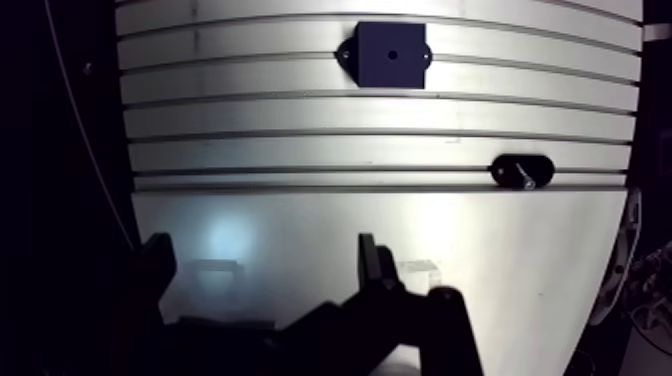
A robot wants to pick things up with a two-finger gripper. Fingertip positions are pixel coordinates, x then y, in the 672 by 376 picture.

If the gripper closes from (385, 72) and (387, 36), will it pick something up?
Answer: No

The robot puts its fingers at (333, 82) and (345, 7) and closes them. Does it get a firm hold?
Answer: No

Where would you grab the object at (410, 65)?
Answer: [[384, 91], [388, 17]]

